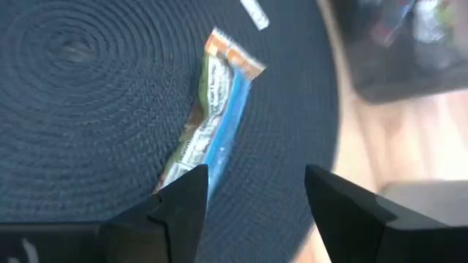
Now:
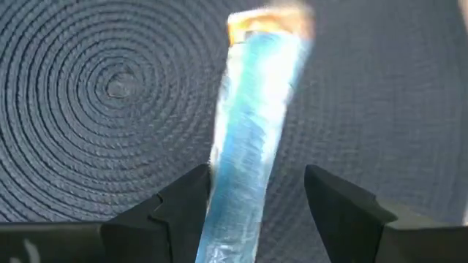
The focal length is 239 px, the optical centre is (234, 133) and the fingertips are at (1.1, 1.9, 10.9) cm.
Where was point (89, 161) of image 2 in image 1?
[24, 113]
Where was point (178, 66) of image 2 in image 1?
[132, 49]
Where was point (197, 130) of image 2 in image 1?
[141, 104]
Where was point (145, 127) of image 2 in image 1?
[91, 92]
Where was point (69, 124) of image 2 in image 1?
[7, 73]
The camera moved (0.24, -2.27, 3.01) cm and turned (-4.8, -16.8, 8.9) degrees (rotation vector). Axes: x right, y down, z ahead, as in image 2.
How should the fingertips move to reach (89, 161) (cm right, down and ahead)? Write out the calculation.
Same point in image 1: (24, 113)
Lens distortion: small
Without the rotation = (24, 113) rotated by (4.8, 16.8, -8.9) degrees = (122, 120)
Shift in y = 120 - 161 = -41 px
Pixels from centre = 120 - 133 = -13 px
Depth = (focal length × move down - pixels from centre × move ahead) / shift = (239 × (-2.27) - (-13) × 3.01) / (-41) = (-542.53 - (-39.13)) / (-41) = -503.4 / (-41) = 12.3 cm
Right of the camera = (x - centre x) × depth / focal length = (89 - 234) × 12.3 / 239 = -7.5 cm
Down from the camera = (y - centre y) × depth / focal length = (161 - 133) × 12.3 / 239 = 1.4 cm
Offset = (right, down, depth) - fingertips = (-7.5, 1.4, 12.3) - (1.1, 1.9, 10.9) = (-8.6, -0.5, 1.4) cm
Between the fingers? no
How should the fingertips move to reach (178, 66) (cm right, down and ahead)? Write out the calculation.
Same point in image 1: (132, 49)
Lens distortion: small
Without the rotation = (132, 49) rotated by (4.8, 16.8, -8.9) degrees = (193, 45)
Shift in y = 45 - 66 = -21 px
Pixels from centre = 45 - 133 = -88 px
Depth = (focal length × move down - pixels from centre × move ahead) / shift = (239 × (-2.27) - (-88) × 3.01) / (-21) = (-542.53 - (-264.88)) / (-21) = -277.65 / (-21) = 13.2 cm
Right of the camera = (x - centre x) × depth / focal length = (178 - 234) × 13.2 / 239 = -3.1 cm
Down from the camera = (y - centre y) × depth / focal length = (66 - 133) × 13.2 / 239 = -3.7 cm
Offset = (right, down, depth) - fingertips = (-3.1, -3.7, 13.2) - (1.1, 1.9, 10.9) = (-4.2, -5.6, 2.3) cm
Between the fingers? no
